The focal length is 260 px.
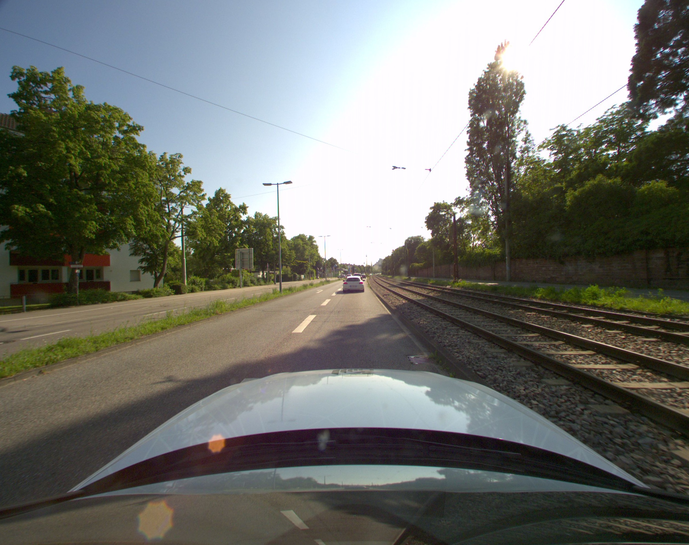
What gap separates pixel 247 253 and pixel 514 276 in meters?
33.6

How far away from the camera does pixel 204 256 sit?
4601 centimetres

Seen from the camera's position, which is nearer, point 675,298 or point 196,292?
point 675,298

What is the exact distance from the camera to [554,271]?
19203 millimetres

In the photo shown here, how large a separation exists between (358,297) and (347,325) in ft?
30.5

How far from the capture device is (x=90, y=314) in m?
13.1

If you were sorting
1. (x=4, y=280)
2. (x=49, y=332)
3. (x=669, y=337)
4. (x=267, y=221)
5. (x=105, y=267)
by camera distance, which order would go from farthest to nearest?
(x=267, y=221) > (x=105, y=267) > (x=4, y=280) > (x=49, y=332) > (x=669, y=337)

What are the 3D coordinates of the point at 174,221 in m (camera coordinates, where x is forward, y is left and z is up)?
(22.95, 15.55, 4.31)

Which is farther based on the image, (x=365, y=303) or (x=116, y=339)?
(x=365, y=303)

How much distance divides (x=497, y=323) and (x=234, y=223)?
1825 inches

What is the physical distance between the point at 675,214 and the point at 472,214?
50.2ft

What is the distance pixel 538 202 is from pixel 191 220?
98.5ft

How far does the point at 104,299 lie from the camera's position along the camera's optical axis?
1832cm

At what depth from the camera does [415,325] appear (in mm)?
6936

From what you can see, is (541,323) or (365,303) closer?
(541,323)

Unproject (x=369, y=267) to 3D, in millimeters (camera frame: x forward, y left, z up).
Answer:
(68281, -5469, 878)

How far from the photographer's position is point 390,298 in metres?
15.1

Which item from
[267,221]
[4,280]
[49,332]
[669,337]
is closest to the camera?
[669,337]

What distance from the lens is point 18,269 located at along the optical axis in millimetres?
21455

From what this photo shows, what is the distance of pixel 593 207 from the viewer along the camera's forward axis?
1561 cm

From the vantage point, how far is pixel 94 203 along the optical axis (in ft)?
52.3

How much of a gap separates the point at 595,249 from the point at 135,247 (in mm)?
39486

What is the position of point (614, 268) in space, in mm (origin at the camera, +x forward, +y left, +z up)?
(14501, -14948, 112)
